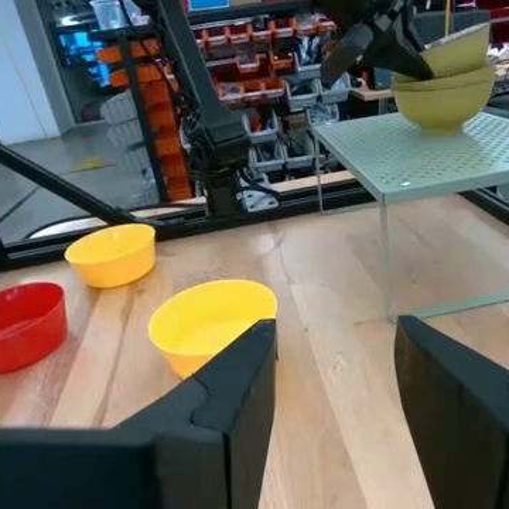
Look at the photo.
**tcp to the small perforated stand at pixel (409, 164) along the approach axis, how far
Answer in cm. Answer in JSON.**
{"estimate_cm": 35.6}

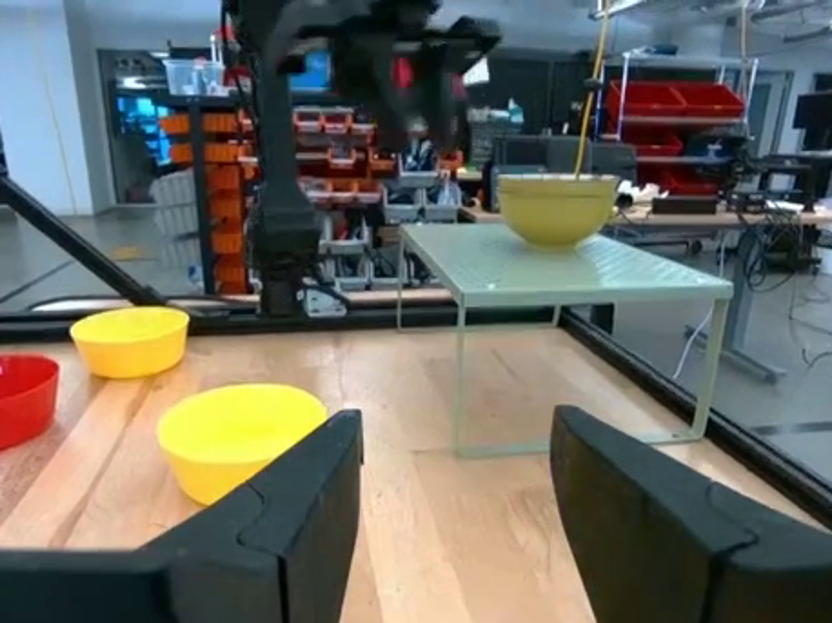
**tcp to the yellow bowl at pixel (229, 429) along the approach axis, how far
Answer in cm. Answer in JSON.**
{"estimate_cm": 32.4}

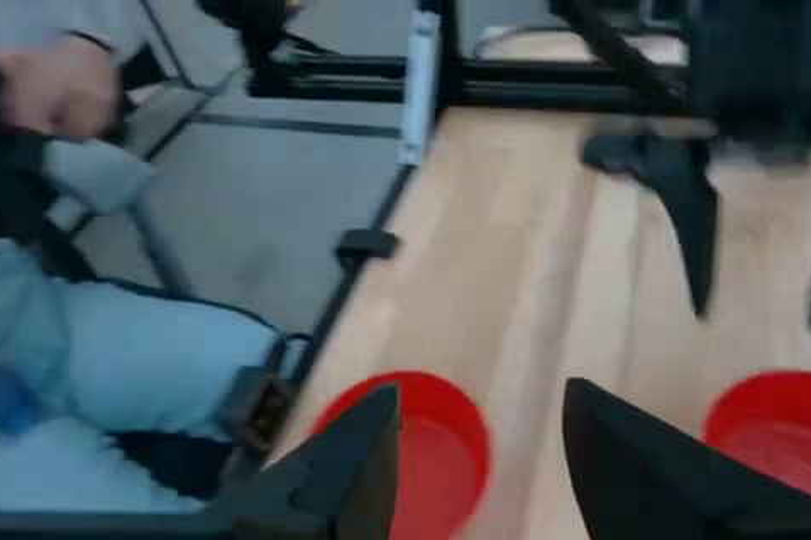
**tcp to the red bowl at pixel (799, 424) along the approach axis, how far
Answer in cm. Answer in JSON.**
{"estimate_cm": 19.3}

